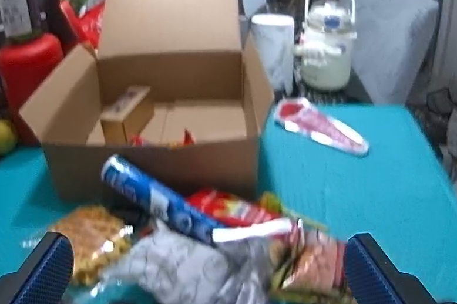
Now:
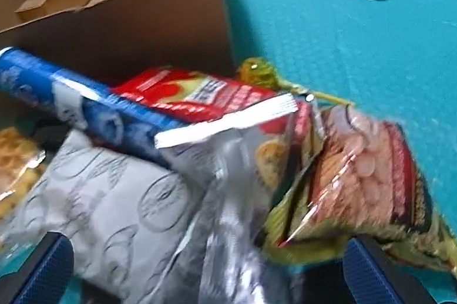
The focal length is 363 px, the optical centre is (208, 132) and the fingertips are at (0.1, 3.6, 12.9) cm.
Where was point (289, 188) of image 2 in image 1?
[283, 266]
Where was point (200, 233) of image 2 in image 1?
[238, 283]
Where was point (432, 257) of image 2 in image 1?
out of view
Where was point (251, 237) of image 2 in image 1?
[263, 286]
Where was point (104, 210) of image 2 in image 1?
[184, 267]
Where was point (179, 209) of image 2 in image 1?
[223, 271]
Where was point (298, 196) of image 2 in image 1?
[287, 270]
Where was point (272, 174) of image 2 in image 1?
[276, 258]
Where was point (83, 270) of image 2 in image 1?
[165, 298]
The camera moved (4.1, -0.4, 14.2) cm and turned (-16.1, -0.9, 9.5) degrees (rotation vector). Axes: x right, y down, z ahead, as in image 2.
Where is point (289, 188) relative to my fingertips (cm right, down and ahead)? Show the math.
In image 1: (283, 266)
Lens distortion: too large to triangulate
Estimated depth ≈ 13.3 cm
Right of the camera = (x - centre x) · depth / focal length = (289 - 208) · 13.3 / 363 = 3.0 cm
Down from the camera = (y - centre y) · depth / focal length = (188 - 132) · 13.3 / 363 = 2.1 cm
From the fingertips = (right, down, depth) - fingertips = (3.0, 2.1, 13.3) - (0.1, 3.6, 12.9) = (2.9, -1.5, 0.4) cm
Between the fingers? maybe
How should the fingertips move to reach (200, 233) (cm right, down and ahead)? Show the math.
In image 1: (238, 283)
Lens distortion: too large to triangulate
Estimated depth ≈ 13.0 cm
Right of the camera = (x - centre x) · depth / focal length = (200 - 208) · 13.0 / 363 = -0.3 cm
Down from the camera = (y - centre y) · depth / focal length = (233 - 132) · 13.0 / 363 = 3.6 cm
From the fingertips = (right, down, depth) - fingertips = (-0.3, 3.6, 13.0) - (0.1, 3.6, 12.9) = (-0.4, 0.0, 0.1) cm
Between the fingers? yes
